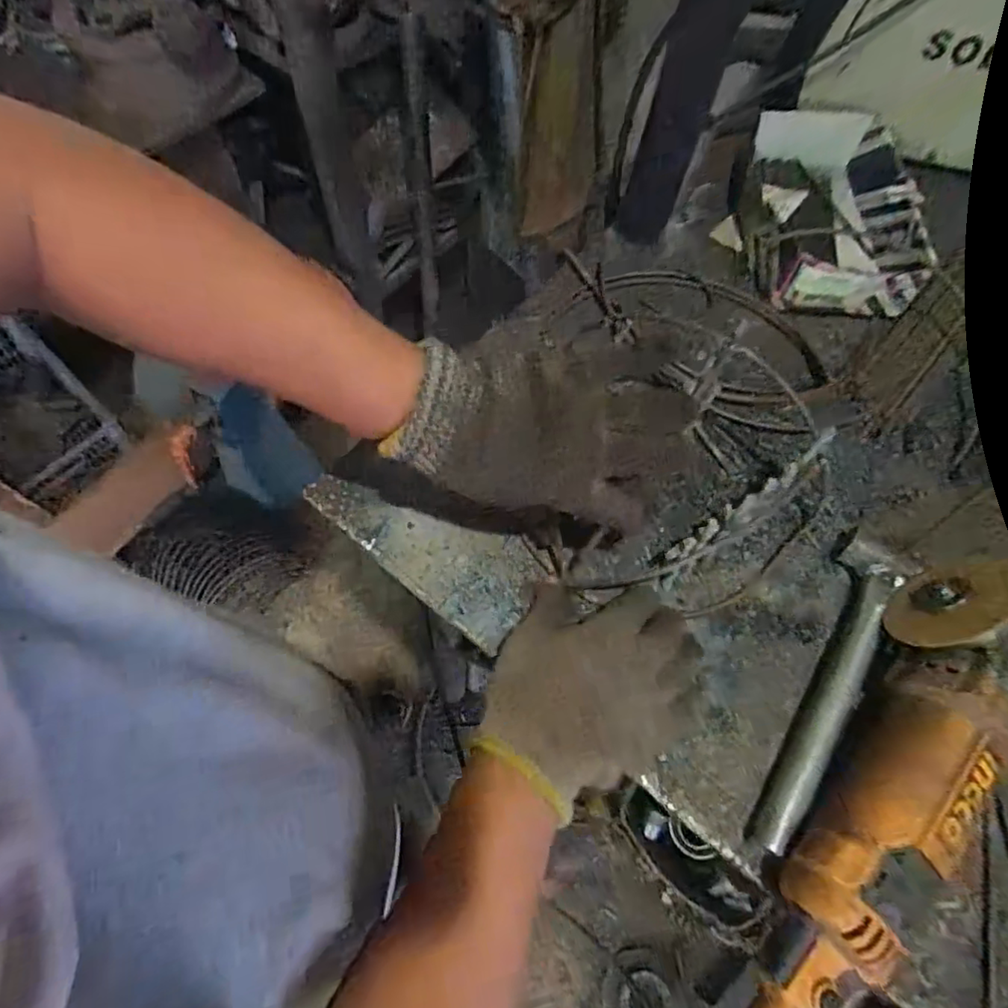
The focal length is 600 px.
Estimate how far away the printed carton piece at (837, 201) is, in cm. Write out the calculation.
Opposite edges: (838, 111), (838, 314)
True span ≈ 20.6 cm
Apparent span = 314 − 111 = 203 px
Distance = focal length × true span ÷ apparent span = 600 × 20.6 ÷ 203 = 60.9 cm
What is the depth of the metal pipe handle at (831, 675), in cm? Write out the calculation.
Opposite edges: (881, 545), (757, 851)
True span ≈ 22.4 cm
Apparent span = √((881 − 757)² + (851 − 545)²) = 330 px
Distance = focal length × true span ÷ apparent span = 600 × 22.4 ÷ 330 = 40.7 cm
